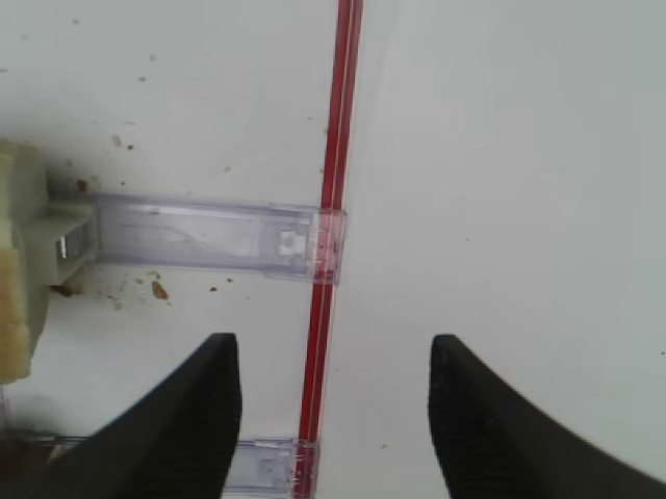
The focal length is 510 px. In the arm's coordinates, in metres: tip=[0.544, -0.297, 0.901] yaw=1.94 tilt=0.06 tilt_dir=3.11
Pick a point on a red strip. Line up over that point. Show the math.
Red strip: at (331, 182)
Going straight down, the gripper lands at: (327, 213)
Gap right in the image: about 0.003 m
Gap up in the image: about 0.015 m
Image right, in the arm's axes = (cos(yaw), sin(yaw)) = (cos(1.94), sin(1.94)) = (-0.361, 0.933)
Image up, in the arm's axes = (-sin(yaw), cos(yaw)) = (-0.933, -0.361)
Move = gap right * image right + gap up * image up = 0.003 * (-0.361, 0.933) + 0.015 * (-0.933, -0.361) = (-0.015, -0.003) m
New position = tip + move = (0.544, -0.297) + (-0.015, -0.003) = (0.529, -0.300) m
Distance to move = sqrt((-0.015)^2 + (-0.003)^2) = 0.015 m
Already lined up (within 0.02 m)? 0.015 < 0.02, so yes
